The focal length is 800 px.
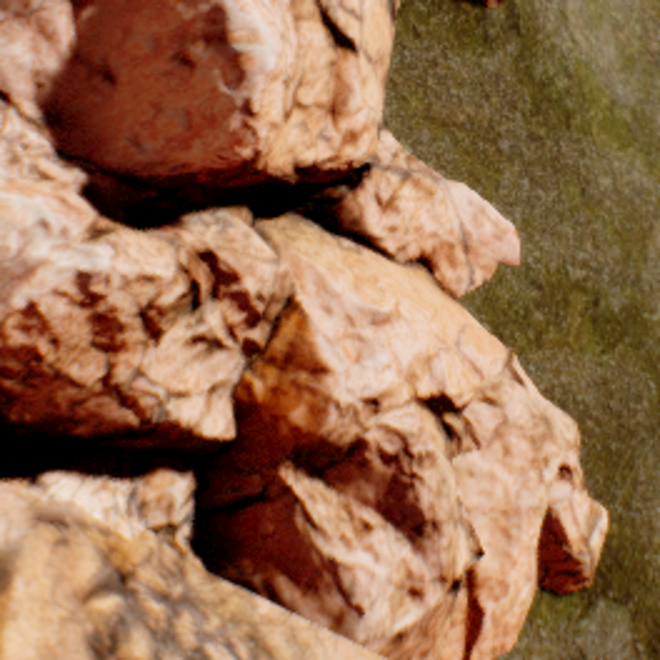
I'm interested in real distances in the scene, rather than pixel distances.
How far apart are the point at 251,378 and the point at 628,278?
6.72 meters

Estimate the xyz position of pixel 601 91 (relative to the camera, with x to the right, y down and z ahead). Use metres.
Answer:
(4.77, -4.17, 13.05)

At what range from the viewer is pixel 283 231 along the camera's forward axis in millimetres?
9607

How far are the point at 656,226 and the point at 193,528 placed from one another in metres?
8.61

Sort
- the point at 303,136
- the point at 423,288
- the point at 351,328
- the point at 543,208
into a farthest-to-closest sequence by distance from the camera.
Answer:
the point at 543,208, the point at 423,288, the point at 351,328, the point at 303,136

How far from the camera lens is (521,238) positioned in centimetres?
1213

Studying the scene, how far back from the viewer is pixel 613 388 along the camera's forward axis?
12.3 metres

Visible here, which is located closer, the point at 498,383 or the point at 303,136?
the point at 303,136

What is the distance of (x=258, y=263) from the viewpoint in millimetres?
8739

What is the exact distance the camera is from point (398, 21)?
1154 cm

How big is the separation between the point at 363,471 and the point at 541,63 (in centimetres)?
716

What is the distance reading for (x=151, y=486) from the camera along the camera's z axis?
9.40m

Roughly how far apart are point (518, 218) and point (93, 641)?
25.5 feet

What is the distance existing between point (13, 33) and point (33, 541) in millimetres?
4393

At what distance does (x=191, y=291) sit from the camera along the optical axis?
8000 mm

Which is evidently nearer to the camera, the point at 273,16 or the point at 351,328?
the point at 273,16

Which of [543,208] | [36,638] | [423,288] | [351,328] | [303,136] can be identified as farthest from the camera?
[543,208]

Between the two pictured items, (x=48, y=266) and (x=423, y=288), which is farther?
(x=423, y=288)

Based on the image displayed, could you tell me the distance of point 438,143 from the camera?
1171 centimetres

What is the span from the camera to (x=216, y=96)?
290 inches

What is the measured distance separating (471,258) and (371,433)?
328 centimetres

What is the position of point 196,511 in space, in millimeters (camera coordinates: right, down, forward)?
(-1319, 1801, 9676)

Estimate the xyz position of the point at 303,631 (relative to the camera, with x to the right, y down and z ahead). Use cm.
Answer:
(-14, 288, 911)
